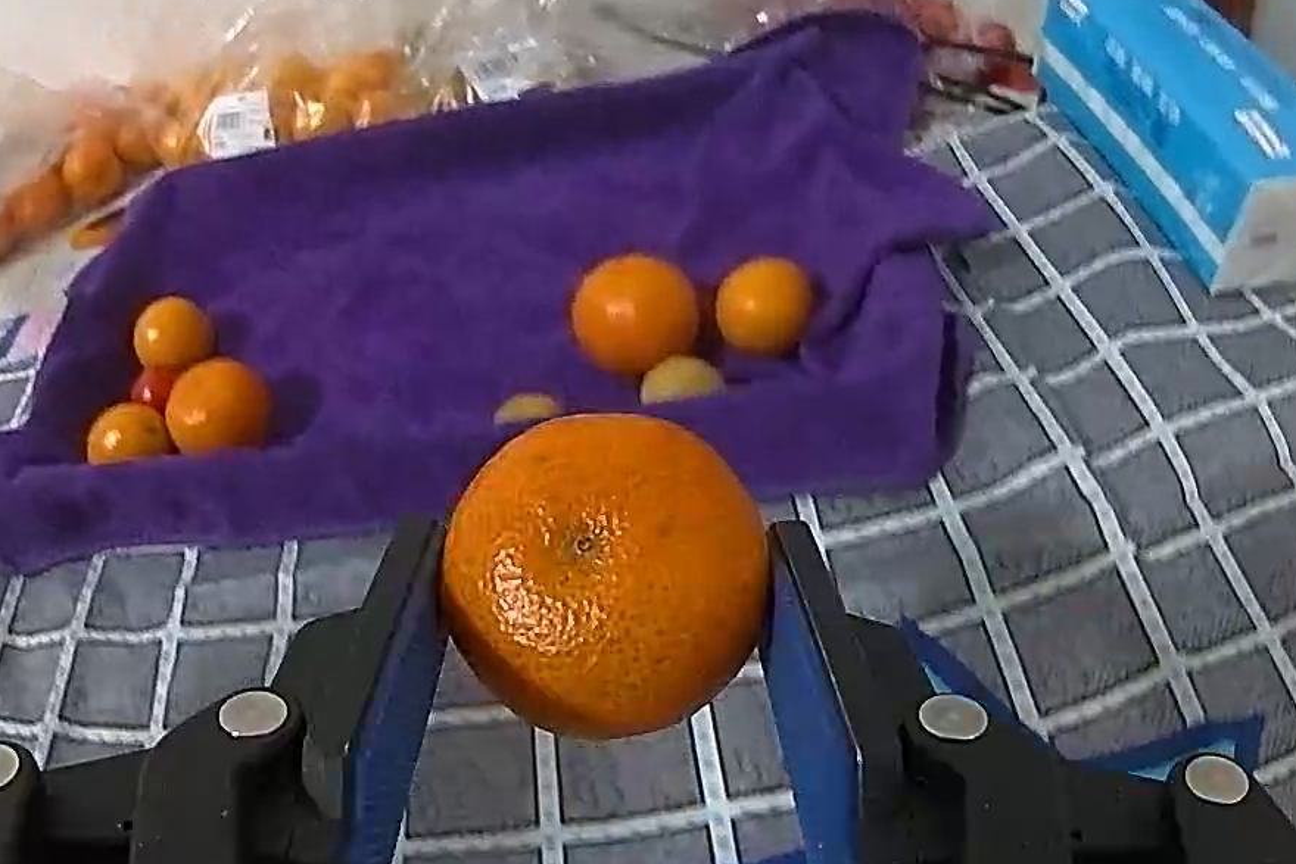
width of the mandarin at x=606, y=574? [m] 0.040m
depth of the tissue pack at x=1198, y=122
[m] 0.279m
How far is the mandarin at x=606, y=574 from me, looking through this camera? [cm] 10.0cm
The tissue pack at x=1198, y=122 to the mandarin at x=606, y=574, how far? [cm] 30.1cm
